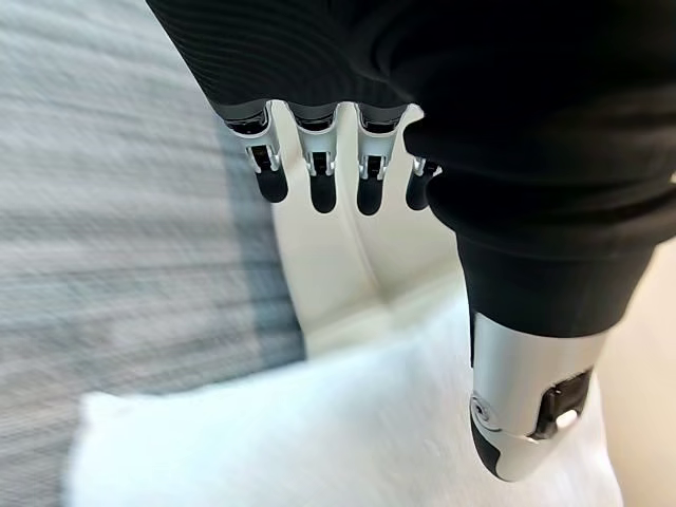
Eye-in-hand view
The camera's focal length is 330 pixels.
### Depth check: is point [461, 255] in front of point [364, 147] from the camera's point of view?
Yes

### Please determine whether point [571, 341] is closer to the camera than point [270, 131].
Yes

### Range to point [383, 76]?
Looks like 6.2 centimetres.

